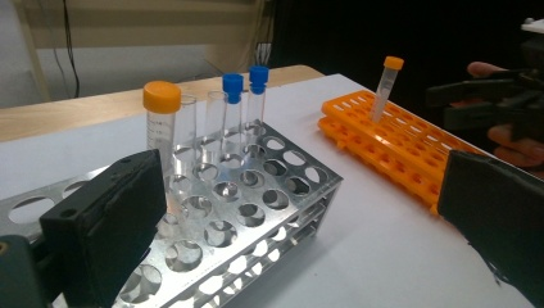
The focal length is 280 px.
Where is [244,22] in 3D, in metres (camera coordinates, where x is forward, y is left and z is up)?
(1.705, 0.168, 0.808)

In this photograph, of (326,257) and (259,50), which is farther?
(259,50)

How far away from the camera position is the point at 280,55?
4.842 feet

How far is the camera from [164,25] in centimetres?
143.4

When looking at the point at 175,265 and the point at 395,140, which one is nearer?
the point at 175,265

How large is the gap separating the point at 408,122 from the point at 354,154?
0.303 ft

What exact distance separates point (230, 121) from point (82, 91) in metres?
1.70

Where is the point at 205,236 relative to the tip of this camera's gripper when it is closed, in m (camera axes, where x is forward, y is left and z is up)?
(0.044, 0.047, -0.044)

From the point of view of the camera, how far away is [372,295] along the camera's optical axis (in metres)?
0.23

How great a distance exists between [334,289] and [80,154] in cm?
27.6

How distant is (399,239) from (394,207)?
0.153ft

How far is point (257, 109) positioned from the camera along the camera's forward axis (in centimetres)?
24.1

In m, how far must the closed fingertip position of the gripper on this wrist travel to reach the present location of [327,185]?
0.11

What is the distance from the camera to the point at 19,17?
1.09 metres

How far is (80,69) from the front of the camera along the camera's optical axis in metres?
1.76

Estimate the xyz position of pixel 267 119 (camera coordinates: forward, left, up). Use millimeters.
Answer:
(416, 6, 51)

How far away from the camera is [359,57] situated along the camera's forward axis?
1.27 m

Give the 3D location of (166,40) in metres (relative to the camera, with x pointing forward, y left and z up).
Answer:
(1.488, 0.567, 0.610)

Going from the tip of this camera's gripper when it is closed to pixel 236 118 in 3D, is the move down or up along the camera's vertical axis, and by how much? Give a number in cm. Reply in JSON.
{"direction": "up", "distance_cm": 3.1}

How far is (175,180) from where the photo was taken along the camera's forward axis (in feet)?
0.60

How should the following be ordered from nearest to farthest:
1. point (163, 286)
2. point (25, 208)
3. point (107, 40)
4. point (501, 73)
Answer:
point (163, 286) < point (25, 208) < point (501, 73) < point (107, 40)

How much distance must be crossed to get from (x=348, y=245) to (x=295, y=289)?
73 millimetres

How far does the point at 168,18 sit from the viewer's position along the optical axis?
4.684 ft

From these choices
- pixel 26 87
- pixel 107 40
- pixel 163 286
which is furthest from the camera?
pixel 26 87

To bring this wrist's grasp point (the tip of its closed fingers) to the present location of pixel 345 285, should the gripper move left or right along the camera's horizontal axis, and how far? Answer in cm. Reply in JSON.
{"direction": "right", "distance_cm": 5.2}

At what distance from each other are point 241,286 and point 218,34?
1692 mm

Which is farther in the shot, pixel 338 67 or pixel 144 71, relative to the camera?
pixel 144 71
